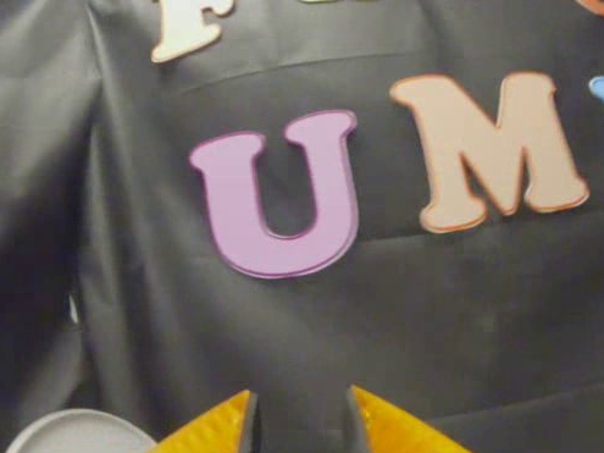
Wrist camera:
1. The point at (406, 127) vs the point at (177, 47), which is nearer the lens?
The nearer one is the point at (406, 127).
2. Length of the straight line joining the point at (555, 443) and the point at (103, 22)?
Roughly 150.4 cm in a straight line.
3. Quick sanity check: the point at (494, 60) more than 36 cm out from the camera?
yes
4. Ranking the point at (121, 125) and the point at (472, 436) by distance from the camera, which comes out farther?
The more distant is the point at (121, 125).
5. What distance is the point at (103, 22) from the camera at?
85.3 cm, roughly.
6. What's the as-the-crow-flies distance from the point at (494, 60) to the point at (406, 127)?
I'd say 27.6 cm.
